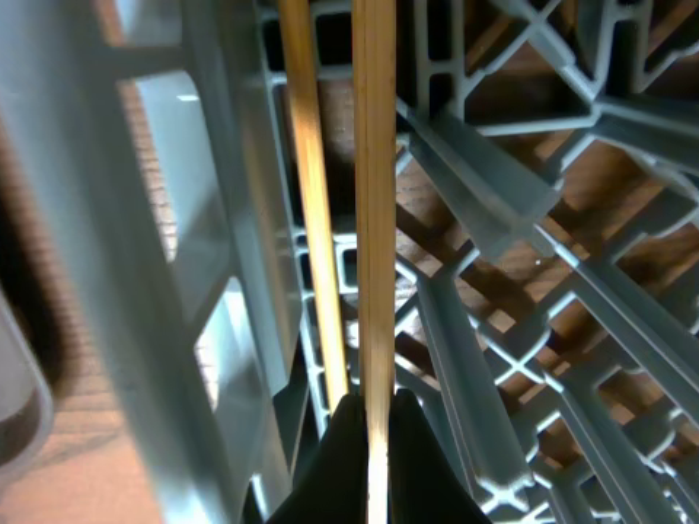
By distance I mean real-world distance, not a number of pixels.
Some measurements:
Query: Determine the distance from the point at <653, 267> to the point at <224, 472>. Answer in a sentence.
Result: The distance of the point at <653, 267> from the point at <224, 472> is about 6.5 in.
Query: is the point at <117, 412> nearer to camera compared to the point at <306, 315>
Answer yes or no.
Result: no
Query: Looking at this photo, what's the depth of the point at <573, 290>? Answer in a sentence.
Result: The depth of the point at <573, 290> is 6.1 in.
Query: The point at <224, 472> — depth? Answer in a sentence.
Result: From where the picture was taken, the point at <224, 472> is about 3.3 in away.
Query: Say whether the point at <508, 121> is located less than 2.6 in from the camera that shot this. Answer yes or no.
Result: no
Query: Looking at this photo, what's the depth of the point at <653, 267>? Answer in a sentence.
Result: The point at <653, 267> lies at roughly 6.8 in from the camera.
Query: distance camera the point at <420, 347>
Answer in a sentence.
Result: The camera sees the point at <420, 347> at a depth of 7.4 in.
